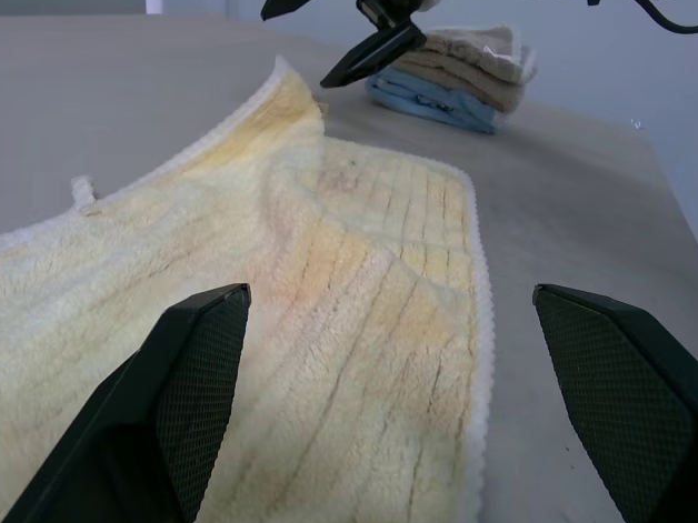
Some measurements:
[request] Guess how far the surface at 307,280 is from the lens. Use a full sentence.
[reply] The surface at 307,280 has a depth from the camera of 18.9cm.
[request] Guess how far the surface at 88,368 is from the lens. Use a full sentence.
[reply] The surface at 88,368 has a depth from the camera of 14.6cm.
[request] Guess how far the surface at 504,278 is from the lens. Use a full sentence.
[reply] The surface at 504,278 has a depth from the camera of 23.7cm.
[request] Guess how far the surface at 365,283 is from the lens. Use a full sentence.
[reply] The surface at 365,283 has a depth from the camera of 18.5cm.
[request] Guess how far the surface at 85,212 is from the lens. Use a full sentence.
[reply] The surface at 85,212 has a depth from the camera of 21.9cm.
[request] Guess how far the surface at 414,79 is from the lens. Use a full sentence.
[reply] The surface at 414,79 has a depth from the camera of 43.5cm.
